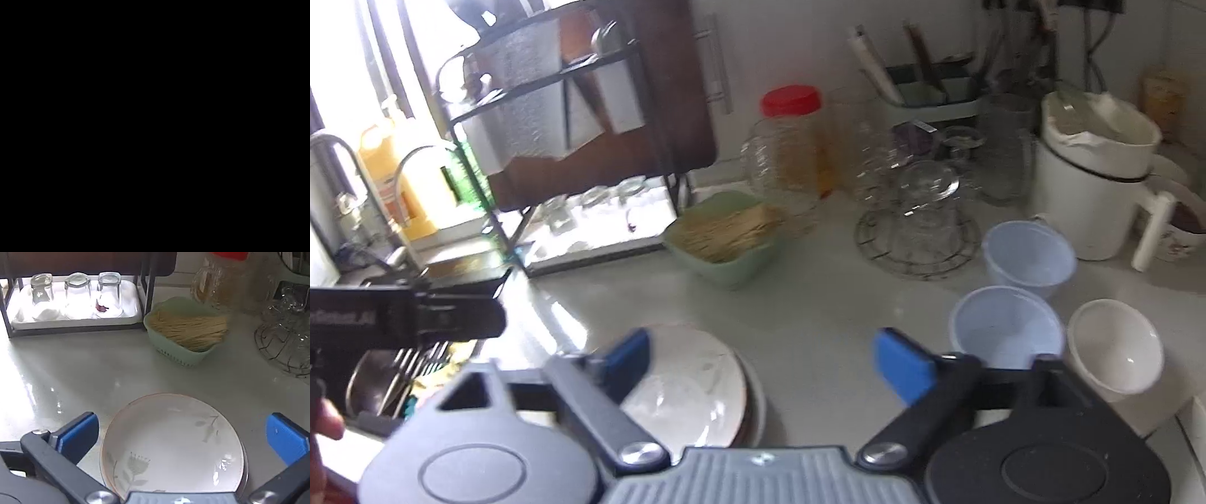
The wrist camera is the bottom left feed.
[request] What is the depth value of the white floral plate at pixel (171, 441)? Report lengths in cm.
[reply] Roughly 41.3cm
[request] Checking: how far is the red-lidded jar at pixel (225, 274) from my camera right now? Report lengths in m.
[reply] Roughly 0.517m
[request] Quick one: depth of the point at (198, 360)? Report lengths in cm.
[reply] Roughly 48.8cm
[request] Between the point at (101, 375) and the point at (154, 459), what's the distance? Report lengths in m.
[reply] Roughly 0.178m
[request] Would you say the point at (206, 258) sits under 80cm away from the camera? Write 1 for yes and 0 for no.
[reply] 1
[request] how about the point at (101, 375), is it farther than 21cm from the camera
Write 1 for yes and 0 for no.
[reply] 1
